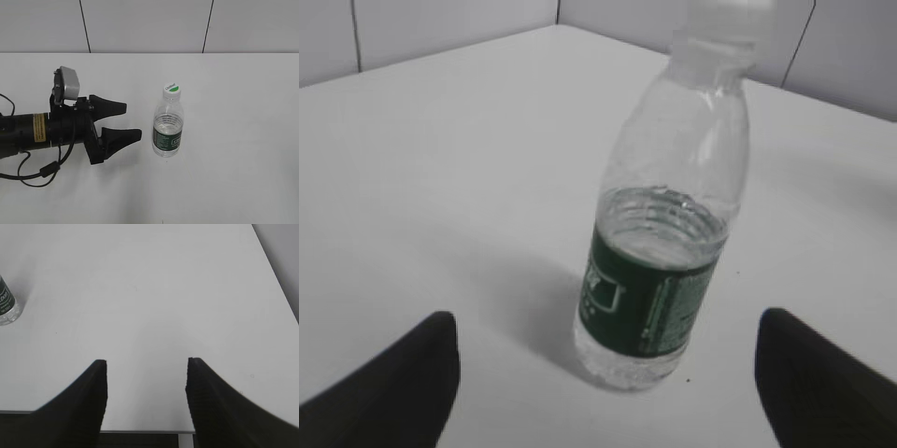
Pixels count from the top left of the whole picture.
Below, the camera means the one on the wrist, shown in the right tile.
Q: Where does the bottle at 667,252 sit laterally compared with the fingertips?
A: Estimate: 2.3 cm right.
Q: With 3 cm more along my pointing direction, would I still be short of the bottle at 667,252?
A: yes
